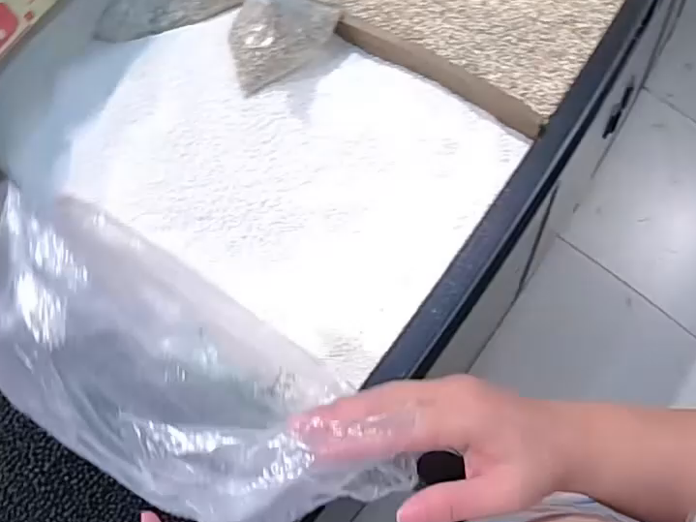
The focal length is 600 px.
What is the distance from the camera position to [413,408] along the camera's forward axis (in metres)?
0.282

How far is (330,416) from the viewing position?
0.284 meters

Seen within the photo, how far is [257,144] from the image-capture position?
65.1 cm

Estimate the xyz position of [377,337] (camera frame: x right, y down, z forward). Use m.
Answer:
(0.029, 0.075, 0.586)

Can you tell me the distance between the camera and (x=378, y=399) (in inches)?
11.48

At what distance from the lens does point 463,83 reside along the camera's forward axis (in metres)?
0.665

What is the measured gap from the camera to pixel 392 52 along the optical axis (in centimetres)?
67.7

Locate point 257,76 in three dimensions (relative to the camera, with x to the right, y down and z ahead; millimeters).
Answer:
(-96, -210, 645)

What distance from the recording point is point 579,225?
138.3cm

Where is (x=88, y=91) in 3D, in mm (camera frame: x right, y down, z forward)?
(-319, -224, 683)

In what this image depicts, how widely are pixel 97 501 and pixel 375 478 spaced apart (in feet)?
1.108

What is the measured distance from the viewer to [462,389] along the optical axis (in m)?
0.295

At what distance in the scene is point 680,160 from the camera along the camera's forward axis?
1433 millimetres
